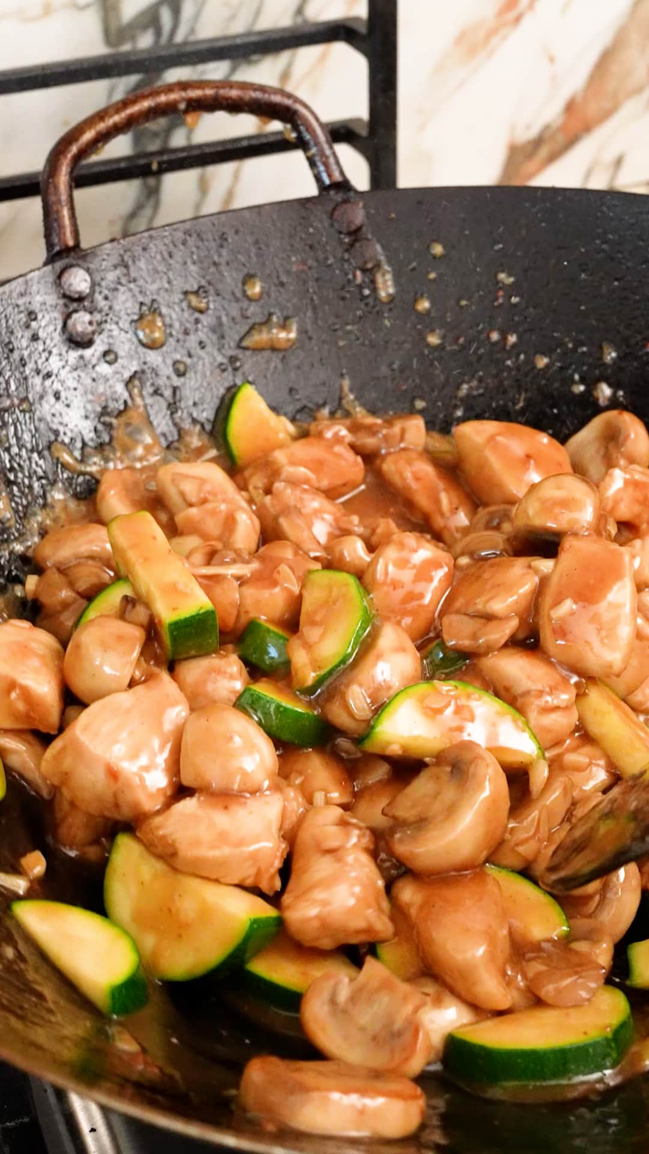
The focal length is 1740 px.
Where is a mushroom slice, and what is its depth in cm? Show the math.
Location: (332, 1097)
Edge pixels: (241, 1083), (424, 1111)
Size in pixels = √((424 − 241)² + (1111 − 1083)²) = 185 px
Actual size ≈ 4.5 cm
Depth = focal length × actual size ÷ size in pixels = 1740 × 4.5 ÷ 185 = 42.3 cm
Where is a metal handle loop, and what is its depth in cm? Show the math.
Location: (163, 107)
Edge pixels: (41, 177), (309, 107)
Size in pixels = √((309 − 41)² + (177 − 107)²) = 277 px
Actual size ≈ 9.8 cm
Depth = focal length × actual size ÷ size in pixels = 1740 × 9.8 ÷ 277 = 61.6 cm
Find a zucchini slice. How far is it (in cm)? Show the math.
Location: (542, 1043)
Edge pixels: (442, 1064), (632, 1025)
Size in pixels = √((632 − 442)² + (1064 − 1025)²) = 194 px
Actual size ≈ 5.0 cm
Depth = focal length × actual size ÷ size in pixels = 1740 × 5.0 ÷ 194 = 44.8 cm
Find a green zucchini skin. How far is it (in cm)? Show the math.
Location: (283, 716)
Edge pixels: (240, 692), (327, 740)
Size in pixels = √((327 − 240)² + (740 − 692)²) = 99 px
Actual size ≈ 3.0 cm
Depth = focal length × actual size ÷ size in pixels = 1740 × 3.0 ÷ 99 = 52.7 cm
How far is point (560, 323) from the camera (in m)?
0.68
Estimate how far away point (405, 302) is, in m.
0.68
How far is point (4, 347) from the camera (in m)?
0.60
